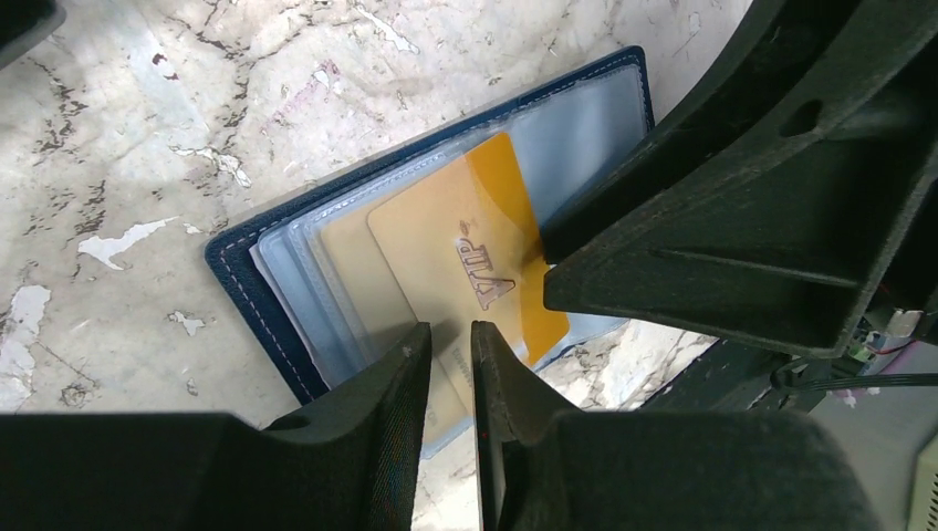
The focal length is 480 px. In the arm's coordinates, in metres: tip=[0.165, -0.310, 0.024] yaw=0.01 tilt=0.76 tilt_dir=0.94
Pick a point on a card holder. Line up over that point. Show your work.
Card holder: pixel (246, 284)
Where the gripper would land: (438, 321)
Offset right in the image ≈ -0.055 m
Offset up in the image ≈ 0.021 m
Image right, in the arm's axes = (cos(yaw), sin(yaw)) = (cos(0.01), sin(0.01)) = (1.000, 0.010)
Image up, in the arm's axes = (-sin(yaw), cos(yaw)) = (-0.010, 1.000)
Move = offset right · image right + offset up · image up = -0.055 · (1.000, 0.010) + 0.021 · (-0.010, 1.000) = (-0.055, 0.020) m
Goal = tip + move = (0.165, -0.310) + (-0.055, 0.020) = (0.110, -0.290) m
Distance to move = √((-0.055)² + 0.020²) = 0.059 m
Lined up before moving (within 0.02 m)? 0.059 ≥ 0.02, so no
